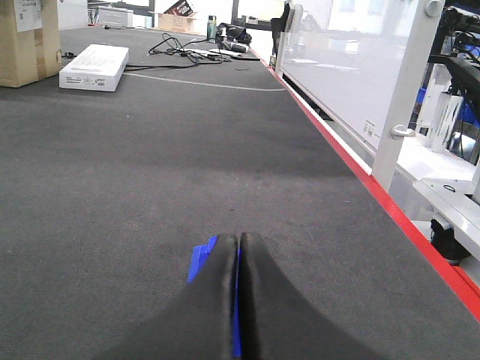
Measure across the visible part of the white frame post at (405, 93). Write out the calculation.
True size ~ 3.8 cm
Edge pixels: (394, 90), (416, 96)
Size in the image = sqrt((416 - 394)**2 + (96 - 90)**2) = 23 px
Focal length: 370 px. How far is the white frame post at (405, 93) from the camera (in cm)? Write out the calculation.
Depth = focal length * true size / size in the image = 370 * 3.8 / 23 = 61.1 cm
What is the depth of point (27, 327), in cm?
29.6
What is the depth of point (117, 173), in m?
0.57
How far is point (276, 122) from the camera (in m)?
0.94
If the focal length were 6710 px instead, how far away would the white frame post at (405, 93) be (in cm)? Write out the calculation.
Depth = focal length * true size / size in the image = 6710 * 3.8 / 23 = 1108.6 cm
